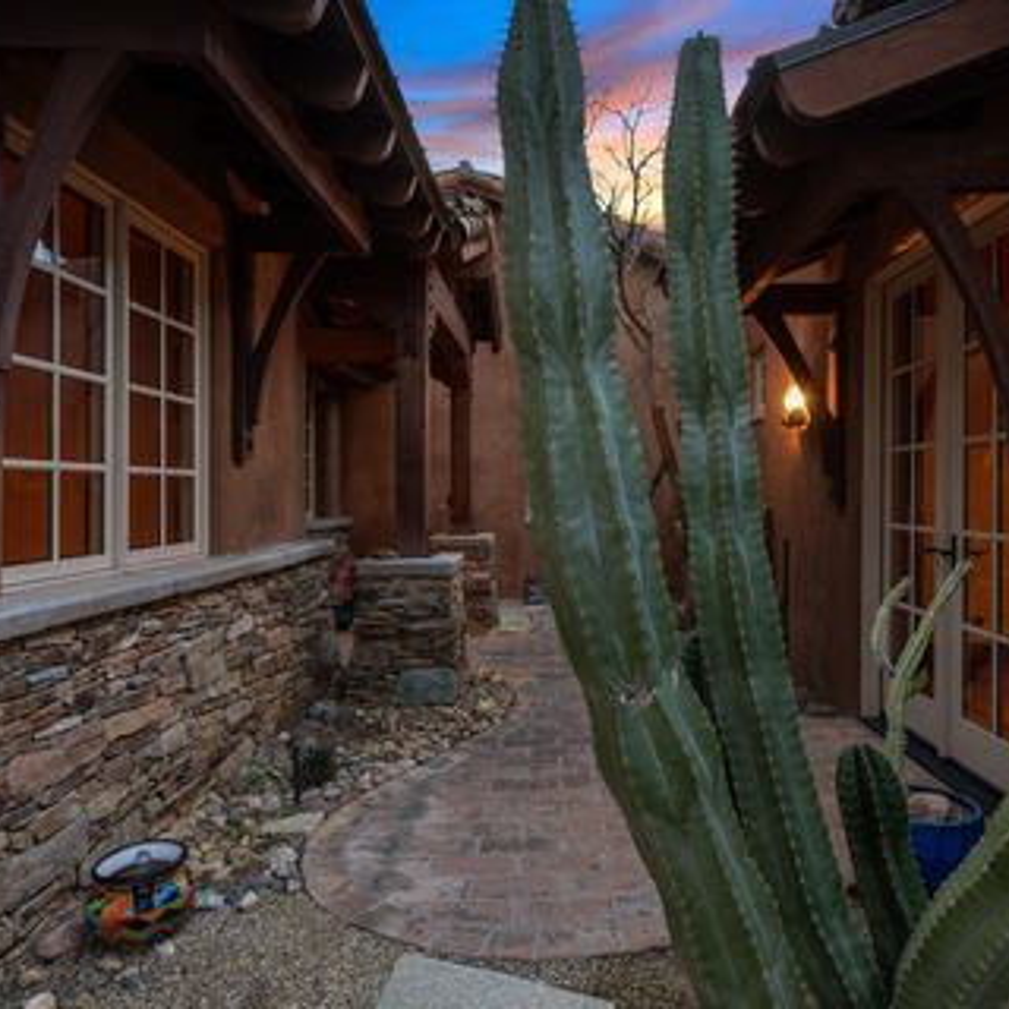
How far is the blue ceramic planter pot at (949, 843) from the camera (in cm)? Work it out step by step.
Opposite edges: (931, 786), (931, 894)
Physical span ~ 29.3 cm
Span in pixels = 894 - 786 = 108 px
Focal length ~ 880 px
Distance = focal length * physical span / span in pixels = 880 * 29.3 / 108 = 238.7 cm
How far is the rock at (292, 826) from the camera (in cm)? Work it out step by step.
Opposite edges: (260, 830), (323, 820)
Physical span ~ 23.5 cm
Span in pixels = sqrt((323 - 260)**2 + (830 - 820)**2) = 64 px
Distance = focal length * physical span / span in pixels = 880 * 23.5 / 64 = 323.1 cm
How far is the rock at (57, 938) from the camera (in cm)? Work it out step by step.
Opposite edges: (36, 956), (84, 920)
Physical span ~ 16.0 cm
Span in pixels = sqrt((84 - 36)**2 + (956 - 920)**2) = 60 px
Distance = focal length * physical span / span in pixels = 880 * 16.0 / 60 = 234.7 cm
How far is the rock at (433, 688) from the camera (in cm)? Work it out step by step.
Opposite edges: (396, 686), (461, 686)
Physical span ~ 37.5 cm
Span in pixels = 461 - 396 = 65 px
Distance = focal length * physical span / span in pixels = 880 * 37.5 / 65 = 507.7 cm
